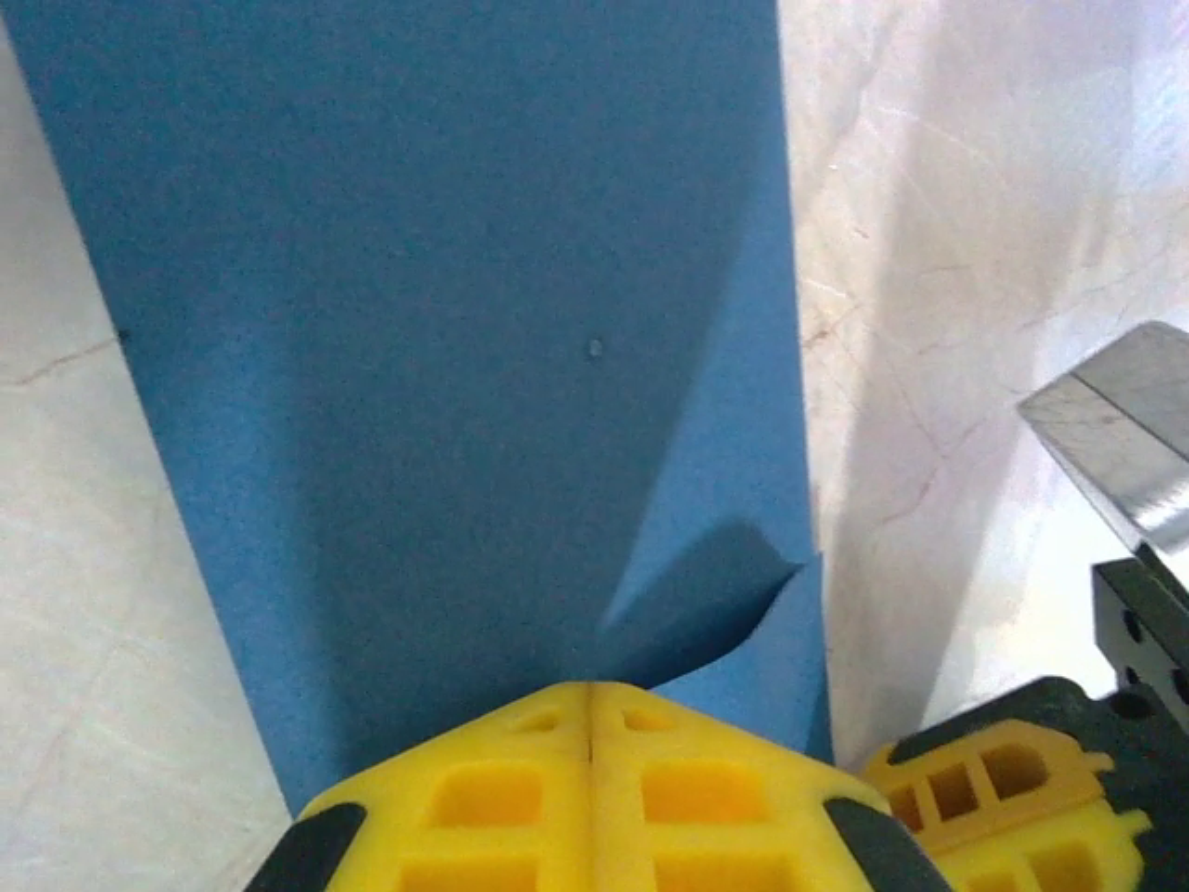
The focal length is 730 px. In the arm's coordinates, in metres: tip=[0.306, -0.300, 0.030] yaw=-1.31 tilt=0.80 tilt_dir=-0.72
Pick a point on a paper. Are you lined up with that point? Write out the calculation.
Paper: pixel (465, 316)
Where the gripper would land if it went straight down: (546, 703)
Gap right in the image: about -0.013 m
Gap up in the image: about 0.051 m
Image right, in the arm's axes = (cos(yaw), sin(yaw)) = (cos(-1.31), sin(-1.31)) = (0.258, -0.966)
Image up, in the arm's axes = (-sin(yaw), cos(yaw)) = (0.966, 0.258)
Move = gap right * image right + gap up * image up = -0.013 * (0.258, -0.966) + 0.051 * (0.966, 0.258) = (0.046, 0.026) m
Target = tip + move = (0.306, -0.300) + (0.046, 0.026) = (0.352, -0.274) m
Distance to move = sqrt(0.046^2 + 0.026^2) = 0.053 m
Lined up (within 0.02 m)? 0.053 >= 0.02, so no
